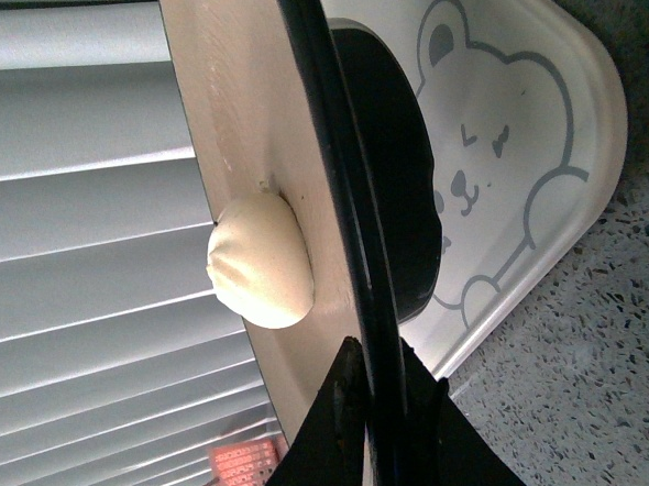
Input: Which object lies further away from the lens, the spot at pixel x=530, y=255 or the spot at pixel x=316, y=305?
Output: The spot at pixel x=316, y=305.
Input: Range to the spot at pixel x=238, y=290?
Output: Around 166 millimeters.
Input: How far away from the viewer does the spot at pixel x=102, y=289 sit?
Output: Around 584 millimeters.
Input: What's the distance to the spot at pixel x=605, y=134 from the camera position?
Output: Around 95 millimeters.
